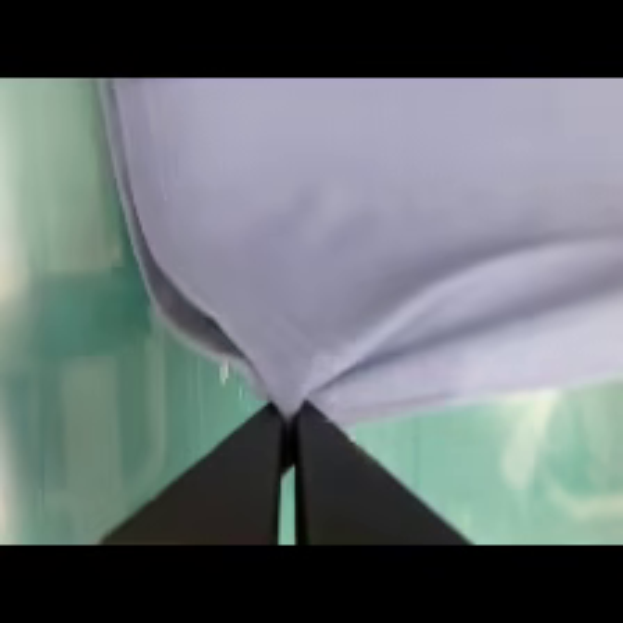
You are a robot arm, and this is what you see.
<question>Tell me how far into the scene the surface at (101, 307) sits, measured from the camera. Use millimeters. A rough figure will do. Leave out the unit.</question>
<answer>287</answer>
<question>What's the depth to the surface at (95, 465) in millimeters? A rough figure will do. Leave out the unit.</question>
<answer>296</answer>
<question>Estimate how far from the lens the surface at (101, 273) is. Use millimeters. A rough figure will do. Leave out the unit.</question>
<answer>284</answer>
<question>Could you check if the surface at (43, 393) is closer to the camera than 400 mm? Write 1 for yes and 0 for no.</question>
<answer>1</answer>
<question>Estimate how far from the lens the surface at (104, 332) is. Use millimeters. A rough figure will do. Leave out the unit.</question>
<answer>288</answer>
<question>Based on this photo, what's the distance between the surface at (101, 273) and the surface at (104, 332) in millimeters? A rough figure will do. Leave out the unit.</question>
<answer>25</answer>
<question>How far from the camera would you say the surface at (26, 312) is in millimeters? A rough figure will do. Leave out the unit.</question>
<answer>275</answer>
